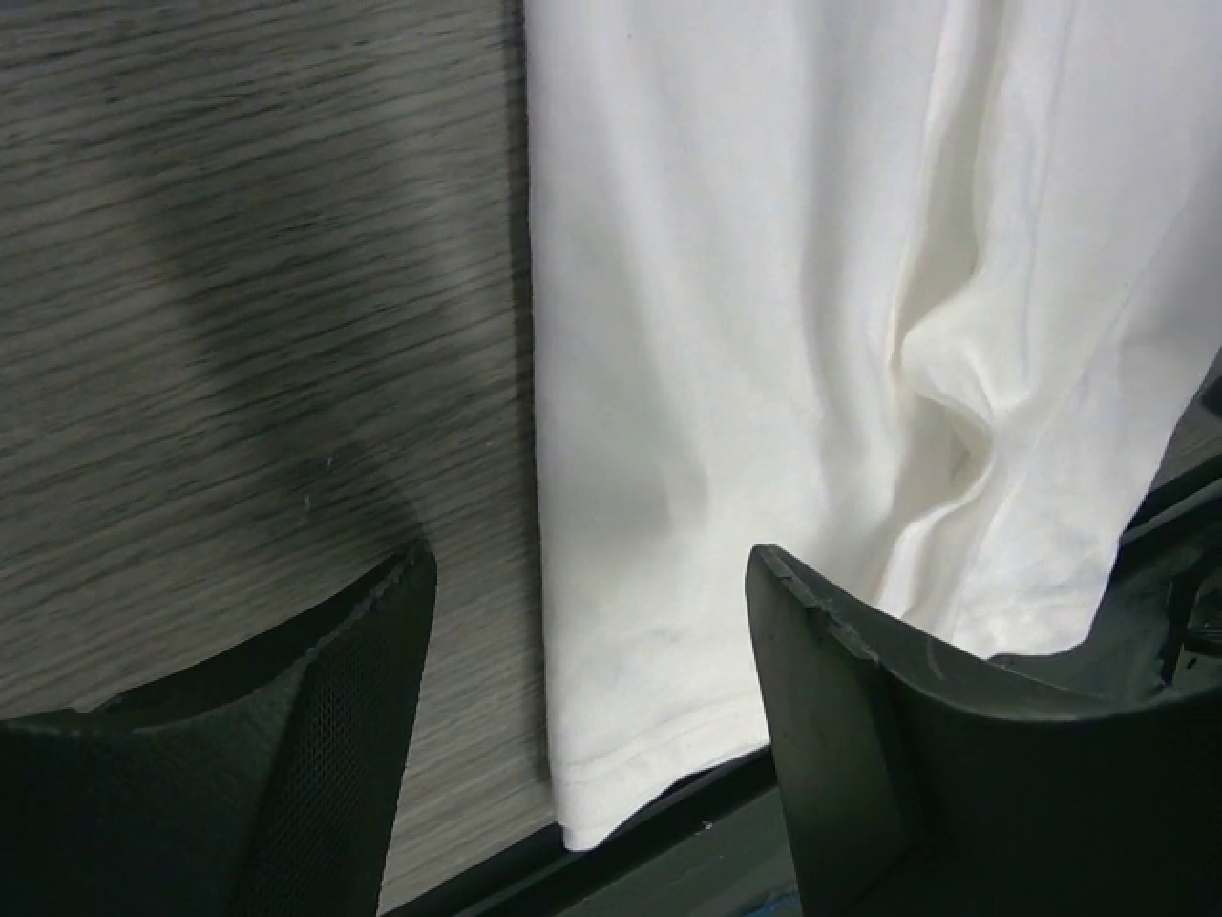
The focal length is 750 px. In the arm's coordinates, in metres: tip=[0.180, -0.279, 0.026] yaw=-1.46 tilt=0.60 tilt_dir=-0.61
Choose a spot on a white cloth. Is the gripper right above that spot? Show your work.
White cloth: pixel (881, 266)
Where the gripper would land: (573, 527)
Gap right in the image ≈ 0.070 m
Gap up in the image ≈ 0.051 m
Image right, in the arm's axes = (cos(yaw), sin(yaw)) = (cos(-1.46), sin(-1.46)) = (0.111, -0.994)
Image up, in the arm's axes = (-sin(yaw), cos(yaw)) = (0.994, 0.111)
Move = gap right × image right + gap up × image up = 0.070 × (0.111, -0.994) + 0.051 × (0.994, 0.111) = (0.058, -0.064) m
Target = tip + move = (0.180, -0.279) + (0.058, -0.064) = (0.238, -0.343) m
Distance to move = √(0.058² + (-0.064)²) = 0.086 m
Lined up (within 0.02 m)? 0.086 ≥ 0.02, so no
